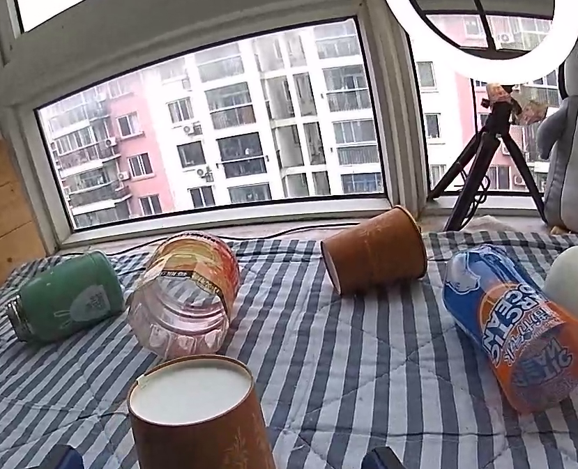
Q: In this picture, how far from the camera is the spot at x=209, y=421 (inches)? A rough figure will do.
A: approximately 6 in
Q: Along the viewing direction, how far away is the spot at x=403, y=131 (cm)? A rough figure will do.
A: approximately 60 cm
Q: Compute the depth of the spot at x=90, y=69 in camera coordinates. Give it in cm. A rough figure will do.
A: approximately 68 cm
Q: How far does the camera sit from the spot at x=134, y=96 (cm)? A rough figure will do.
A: approximately 74 cm
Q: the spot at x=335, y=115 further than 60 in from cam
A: no
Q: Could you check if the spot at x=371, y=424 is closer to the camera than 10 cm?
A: no
